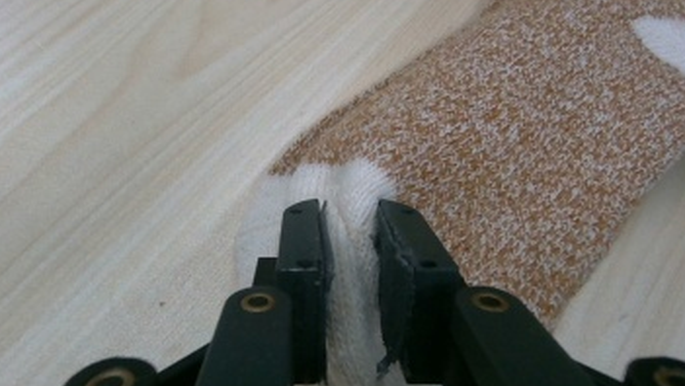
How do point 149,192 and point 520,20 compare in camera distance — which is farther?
point 520,20

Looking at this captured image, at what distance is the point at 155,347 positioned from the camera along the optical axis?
12.4cm

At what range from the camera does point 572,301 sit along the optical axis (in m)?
0.15

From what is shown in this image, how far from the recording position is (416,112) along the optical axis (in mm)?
129

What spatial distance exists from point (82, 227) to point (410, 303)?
11.6 centimetres

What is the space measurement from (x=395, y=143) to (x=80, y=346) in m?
0.11

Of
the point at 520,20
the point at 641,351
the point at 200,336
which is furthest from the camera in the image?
the point at 520,20

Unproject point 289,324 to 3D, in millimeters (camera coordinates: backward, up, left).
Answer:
(-65, -20, 8)

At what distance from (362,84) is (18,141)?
5.18 inches

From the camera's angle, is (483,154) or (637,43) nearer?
(483,154)

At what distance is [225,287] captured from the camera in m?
0.14

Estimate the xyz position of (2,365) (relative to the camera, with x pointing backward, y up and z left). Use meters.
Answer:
(-0.115, -0.051, 0.099)

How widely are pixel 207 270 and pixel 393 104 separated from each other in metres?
0.08

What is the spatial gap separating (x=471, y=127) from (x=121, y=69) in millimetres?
134

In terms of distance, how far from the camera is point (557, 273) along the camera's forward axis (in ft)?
0.40

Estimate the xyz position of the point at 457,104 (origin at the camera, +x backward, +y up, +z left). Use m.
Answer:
(-0.136, 0.028, -0.036)

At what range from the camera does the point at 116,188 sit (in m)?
0.14

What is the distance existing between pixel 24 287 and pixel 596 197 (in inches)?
7.10

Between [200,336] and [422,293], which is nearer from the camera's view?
[422,293]

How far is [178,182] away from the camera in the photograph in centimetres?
14.8

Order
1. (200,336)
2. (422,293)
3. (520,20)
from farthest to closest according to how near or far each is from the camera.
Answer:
(520,20) → (200,336) → (422,293)

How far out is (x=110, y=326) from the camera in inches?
4.91

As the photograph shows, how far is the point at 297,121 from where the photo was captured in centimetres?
16.7
